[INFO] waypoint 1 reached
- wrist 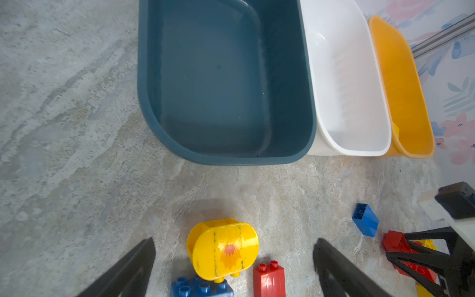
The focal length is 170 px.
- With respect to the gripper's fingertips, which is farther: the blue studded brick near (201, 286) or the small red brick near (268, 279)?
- The small red brick
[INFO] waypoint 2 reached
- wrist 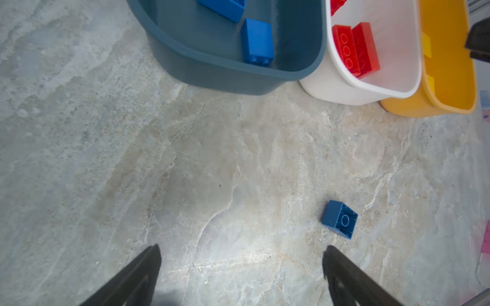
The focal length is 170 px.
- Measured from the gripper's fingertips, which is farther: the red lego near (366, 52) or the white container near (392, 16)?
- The white container
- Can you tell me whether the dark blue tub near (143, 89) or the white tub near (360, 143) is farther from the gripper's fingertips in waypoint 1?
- The white tub
